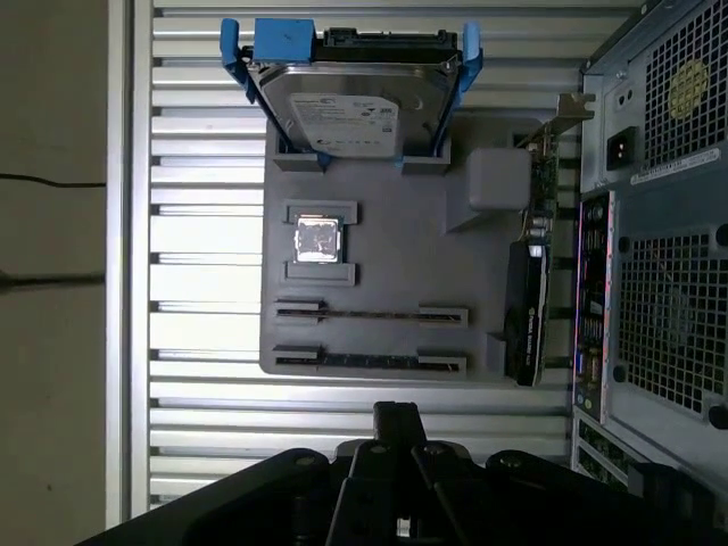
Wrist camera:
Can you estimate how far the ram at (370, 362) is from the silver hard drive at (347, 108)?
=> About 18.8 cm
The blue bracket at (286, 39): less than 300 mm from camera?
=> Yes
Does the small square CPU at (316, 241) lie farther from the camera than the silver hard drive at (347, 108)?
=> Yes
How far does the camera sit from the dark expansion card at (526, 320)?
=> About 27.8 cm
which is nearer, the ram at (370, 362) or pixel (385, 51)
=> Pixel (385, 51)
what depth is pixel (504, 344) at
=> About 31.4 cm
